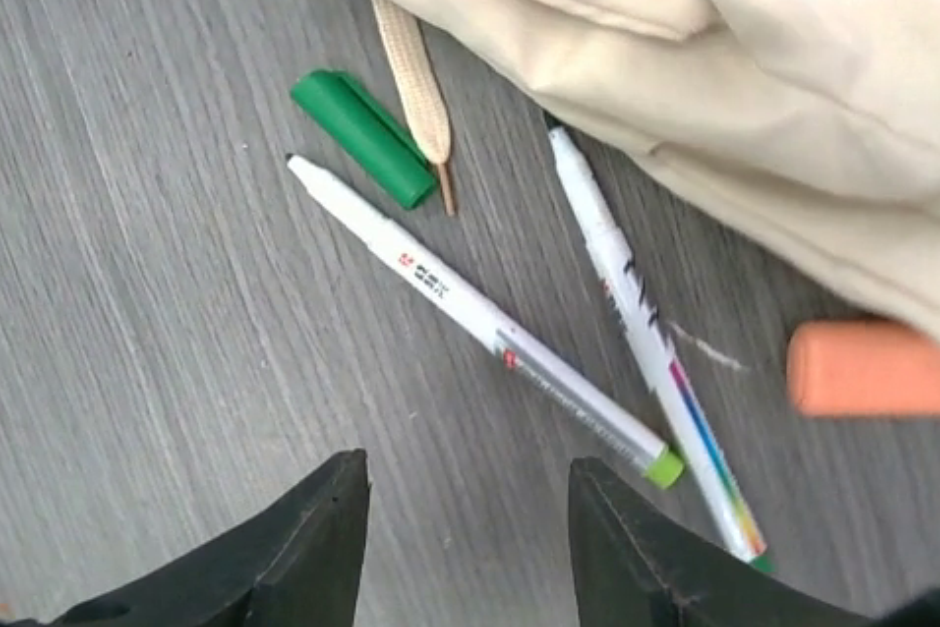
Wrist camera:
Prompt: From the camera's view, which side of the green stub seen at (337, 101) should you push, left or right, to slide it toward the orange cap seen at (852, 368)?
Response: left

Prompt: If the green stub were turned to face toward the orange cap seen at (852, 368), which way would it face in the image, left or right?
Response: right

